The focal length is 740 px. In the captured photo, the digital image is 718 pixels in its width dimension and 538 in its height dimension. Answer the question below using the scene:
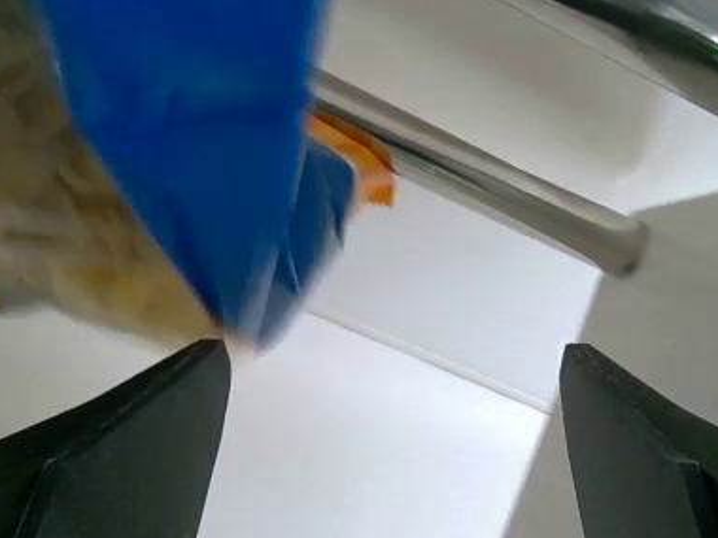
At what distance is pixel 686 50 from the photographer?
0.126 m

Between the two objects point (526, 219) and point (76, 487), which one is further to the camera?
point (526, 219)

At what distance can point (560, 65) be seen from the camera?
282 millimetres

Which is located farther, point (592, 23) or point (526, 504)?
point (526, 504)

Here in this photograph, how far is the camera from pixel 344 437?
471 mm

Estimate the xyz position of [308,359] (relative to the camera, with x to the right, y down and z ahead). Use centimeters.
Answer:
(-3.2, 5.9, 48.7)

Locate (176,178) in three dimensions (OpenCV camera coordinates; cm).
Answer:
(-2.9, -1.5, 12.2)

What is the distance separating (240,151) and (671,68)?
0.255 ft

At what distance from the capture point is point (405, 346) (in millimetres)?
505

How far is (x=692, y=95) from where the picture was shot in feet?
0.439

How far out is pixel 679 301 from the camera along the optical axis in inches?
9.86

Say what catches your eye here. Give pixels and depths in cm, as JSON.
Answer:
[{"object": "bag", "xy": [161, 61], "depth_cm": 11.1}]

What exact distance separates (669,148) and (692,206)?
44 mm

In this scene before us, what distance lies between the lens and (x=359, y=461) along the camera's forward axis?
0.467 m

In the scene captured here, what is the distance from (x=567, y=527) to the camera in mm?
255

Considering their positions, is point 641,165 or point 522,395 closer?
point 641,165

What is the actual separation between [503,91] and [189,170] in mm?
203

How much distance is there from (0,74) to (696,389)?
20.2 centimetres
